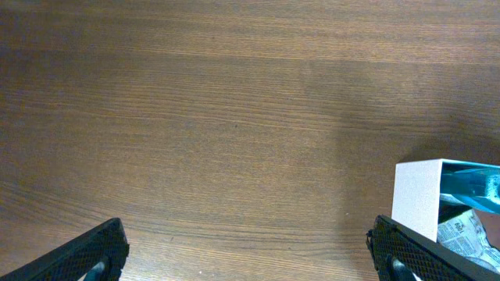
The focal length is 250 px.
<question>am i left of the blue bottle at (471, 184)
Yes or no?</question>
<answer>yes</answer>
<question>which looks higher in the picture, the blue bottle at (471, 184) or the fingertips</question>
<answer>the blue bottle at (471, 184)</answer>
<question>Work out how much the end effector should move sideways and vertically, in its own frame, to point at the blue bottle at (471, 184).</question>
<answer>19.6 centimetres to the right / 6.0 centimetres down</answer>
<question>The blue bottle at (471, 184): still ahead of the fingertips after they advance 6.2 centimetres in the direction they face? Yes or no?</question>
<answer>yes</answer>
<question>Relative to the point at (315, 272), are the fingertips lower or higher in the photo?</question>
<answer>higher</answer>
